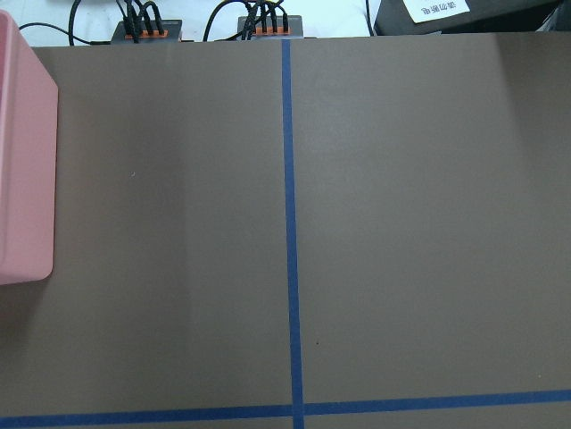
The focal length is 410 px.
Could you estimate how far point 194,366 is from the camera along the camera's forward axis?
384 millimetres

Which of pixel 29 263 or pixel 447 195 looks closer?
pixel 29 263

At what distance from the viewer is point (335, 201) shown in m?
0.432

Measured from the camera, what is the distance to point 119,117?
1.498 feet

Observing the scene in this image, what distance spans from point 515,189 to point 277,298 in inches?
10.90

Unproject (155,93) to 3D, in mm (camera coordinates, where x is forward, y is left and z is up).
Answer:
(466, 148, 135)

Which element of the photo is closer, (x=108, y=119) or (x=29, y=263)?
(x=29, y=263)

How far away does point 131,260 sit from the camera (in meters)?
0.412

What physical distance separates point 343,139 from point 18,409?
1.339 ft

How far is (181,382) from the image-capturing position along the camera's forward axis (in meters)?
0.380

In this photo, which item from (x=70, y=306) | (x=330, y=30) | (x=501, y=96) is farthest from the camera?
(x=330, y=30)

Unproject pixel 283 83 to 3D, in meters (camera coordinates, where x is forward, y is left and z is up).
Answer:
(0.472, 0.004, 0.148)

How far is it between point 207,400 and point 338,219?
213 mm

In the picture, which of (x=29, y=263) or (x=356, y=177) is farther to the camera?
(x=356, y=177)

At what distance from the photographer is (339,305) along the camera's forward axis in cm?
40.2

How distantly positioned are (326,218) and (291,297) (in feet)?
0.288

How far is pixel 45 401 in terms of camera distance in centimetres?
37.4

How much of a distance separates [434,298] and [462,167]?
0.478 feet

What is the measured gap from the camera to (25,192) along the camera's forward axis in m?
0.362

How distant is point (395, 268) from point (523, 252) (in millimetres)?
132

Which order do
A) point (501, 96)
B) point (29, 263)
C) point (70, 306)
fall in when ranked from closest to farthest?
1. point (29, 263)
2. point (70, 306)
3. point (501, 96)

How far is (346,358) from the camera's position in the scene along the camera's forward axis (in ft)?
1.272

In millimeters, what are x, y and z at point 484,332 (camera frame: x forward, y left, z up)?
(396, -190, -115)
